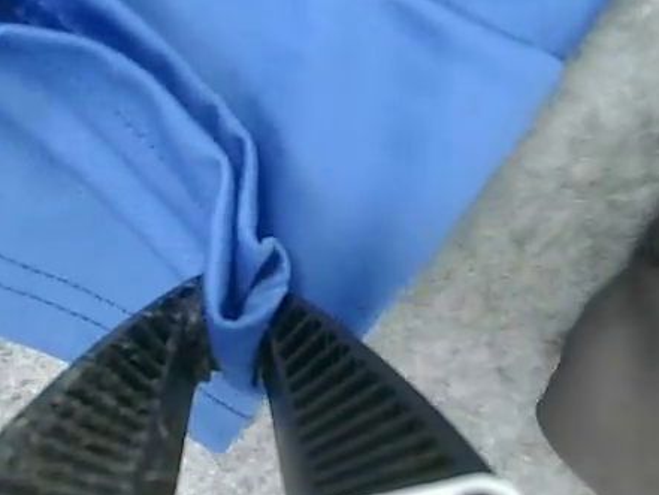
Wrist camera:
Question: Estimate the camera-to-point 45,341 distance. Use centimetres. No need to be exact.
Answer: Around 15 cm

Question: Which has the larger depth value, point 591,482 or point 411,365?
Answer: Point 411,365

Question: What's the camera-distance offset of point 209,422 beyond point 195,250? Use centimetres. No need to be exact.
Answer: Around 2 cm

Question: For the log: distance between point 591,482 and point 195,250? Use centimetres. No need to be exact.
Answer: Around 9 cm

